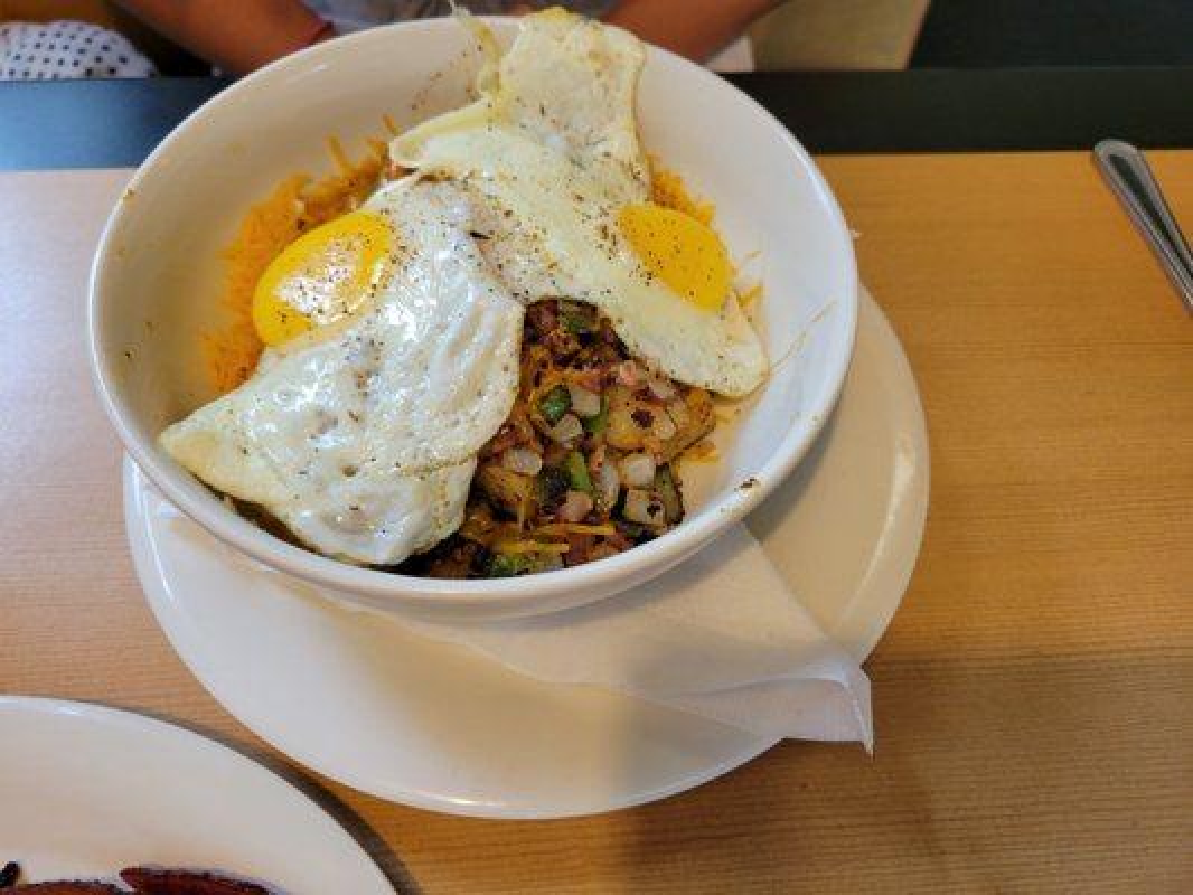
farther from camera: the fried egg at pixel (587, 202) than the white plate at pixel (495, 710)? Yes
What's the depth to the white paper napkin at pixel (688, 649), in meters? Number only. 0.344
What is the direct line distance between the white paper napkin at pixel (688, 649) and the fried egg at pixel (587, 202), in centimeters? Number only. 13.8
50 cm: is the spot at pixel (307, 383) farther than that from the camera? No
